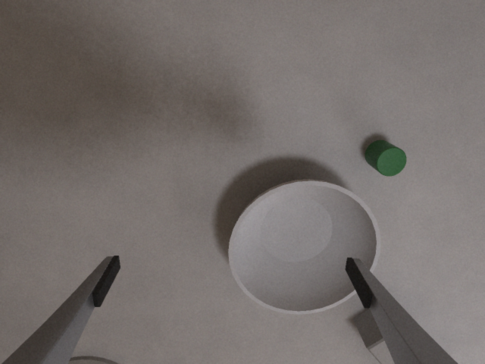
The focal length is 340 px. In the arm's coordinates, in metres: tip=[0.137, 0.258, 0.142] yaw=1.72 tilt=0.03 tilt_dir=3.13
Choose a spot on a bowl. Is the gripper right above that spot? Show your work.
Bowl: at (302, 246)
Where the gripper would land: (233, 168)
Error right in the picture ≈ 0.056 m
Error up in the picture ≈ -0.062 m
Picture right, in the arm's axes = (cos(yaw), sin(yaw)) = (cos(1.72), sin(1.72)) = (-0.149, 0.989)
Picture up, in the arm's axes = (-sin(yaw), cos(yaw)) = (-0.989, -0.149)
Move = error right × picture right + error up × picture up = 0.056 × (-0.149, 0.989) + (-0.062) × (-0.989, -0.149) = (0.053, 0.065) m
Target = tip + move = (0.137, 0.258) + (0.053, 0.065) = (0.190, 0.323) m
Distance to move = √(0.053² + 0.065²) = 0.084 m
Lined up (within 0.02 m)? 0.084 ≥ 0.02, so no
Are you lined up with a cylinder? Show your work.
Cylinder: at (386, 158)
Where the gripper would land: (233, 168)
Error right in the picture ≈ 0.102 m
Error up in the picture ≈ 0.017 m
Picture right, in the arm's axes = (cos(yaw), sin(yaw)) = (cos(1.72), sin(1.72)) = (-0.149, 0.989)
Picture up, in the arm's axes = (-sin(yaw), cos(yaw)) = (-0.989, -0.149)
Move = error right × picture right + error up × picture up = 0.102 × (-0.149, 0.989) + 0.017 × (-0.989, -0.149) = (-0.032, 0.098) m
Target = tip + move = (0.137, 0.258) + (-0.032, 0.098) = (0.105, 0.356) m
Distance to move = √((-0.032)² + 0.098²) = 0.103 m
Lined up (within 0.02 m)? 0.103 ≥ 0.02, so no
